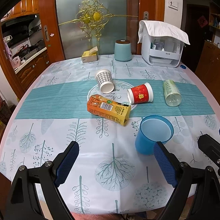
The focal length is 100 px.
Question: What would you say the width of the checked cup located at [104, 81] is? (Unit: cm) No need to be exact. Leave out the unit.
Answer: 6

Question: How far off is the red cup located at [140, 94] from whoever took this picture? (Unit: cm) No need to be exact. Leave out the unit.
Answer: 33

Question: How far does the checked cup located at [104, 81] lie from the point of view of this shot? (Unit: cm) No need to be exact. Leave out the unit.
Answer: 37

